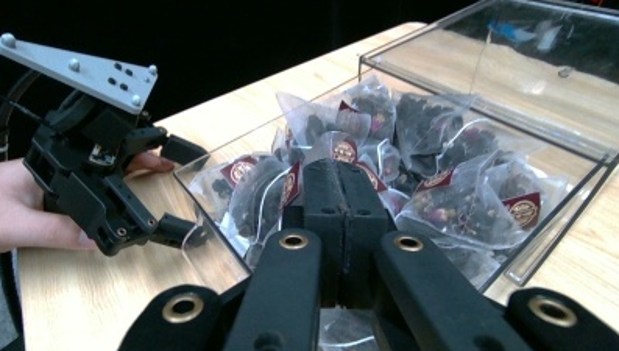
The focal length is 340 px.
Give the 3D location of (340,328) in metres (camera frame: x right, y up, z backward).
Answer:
(0.011, -0.054, -0.119)

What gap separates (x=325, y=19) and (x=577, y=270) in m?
1.129

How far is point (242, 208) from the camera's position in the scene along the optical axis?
16.4 centimetres

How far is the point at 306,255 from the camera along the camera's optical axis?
0.069 meters

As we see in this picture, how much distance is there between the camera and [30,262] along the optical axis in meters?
0.259

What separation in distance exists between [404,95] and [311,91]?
225 mm

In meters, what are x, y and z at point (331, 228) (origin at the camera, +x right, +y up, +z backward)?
(0.005, -0.013, -0.083)

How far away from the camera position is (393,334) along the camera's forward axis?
0.232ft

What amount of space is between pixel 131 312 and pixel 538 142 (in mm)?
266

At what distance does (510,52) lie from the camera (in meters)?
0.330

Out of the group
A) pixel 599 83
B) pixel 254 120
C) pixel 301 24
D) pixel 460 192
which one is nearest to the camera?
pixel 460 192

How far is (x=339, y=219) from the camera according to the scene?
0.083 m

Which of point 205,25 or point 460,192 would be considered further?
point 205,25

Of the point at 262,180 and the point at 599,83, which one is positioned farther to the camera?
the point at 599,83

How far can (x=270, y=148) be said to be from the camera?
20.7 cm

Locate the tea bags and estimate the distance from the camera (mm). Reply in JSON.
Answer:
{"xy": [457, 202], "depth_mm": 153}

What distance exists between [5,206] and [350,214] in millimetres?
251

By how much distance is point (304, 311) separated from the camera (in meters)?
0.054
